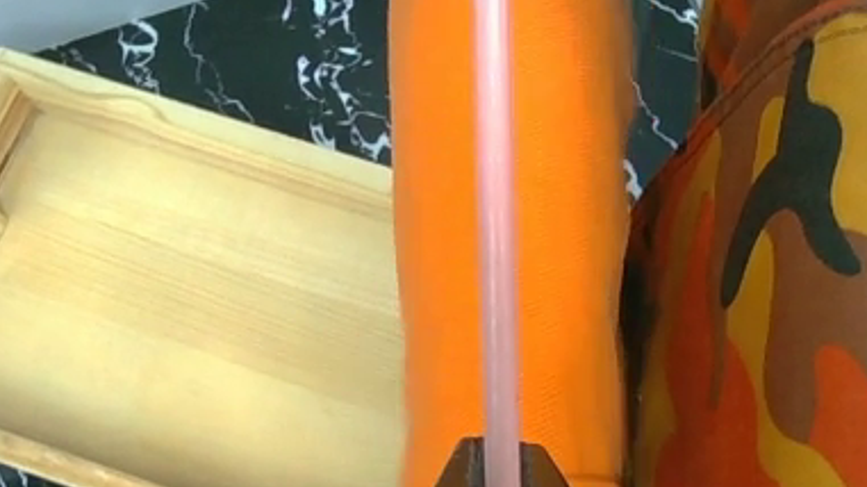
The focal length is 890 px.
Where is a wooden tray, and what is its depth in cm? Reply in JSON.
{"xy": [124, 296], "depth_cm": 56.2}
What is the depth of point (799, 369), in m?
0.211
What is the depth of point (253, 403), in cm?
54.5
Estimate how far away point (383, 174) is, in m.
0.539
